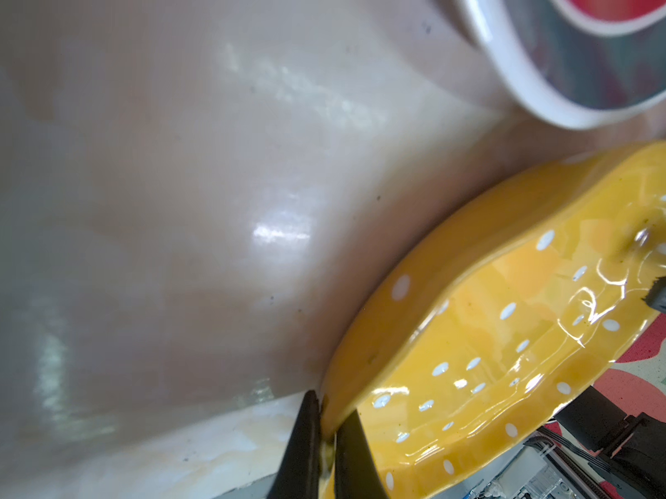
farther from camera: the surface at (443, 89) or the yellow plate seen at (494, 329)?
The yellow plate seen at (494, 329).
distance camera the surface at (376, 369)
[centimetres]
7.6 centimetres.
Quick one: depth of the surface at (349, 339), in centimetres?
8.9 centimetres.
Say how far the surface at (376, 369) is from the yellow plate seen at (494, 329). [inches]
3.5 inches.
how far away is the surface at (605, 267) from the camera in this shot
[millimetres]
148 millimetres.
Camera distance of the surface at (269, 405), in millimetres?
97 millimetres.
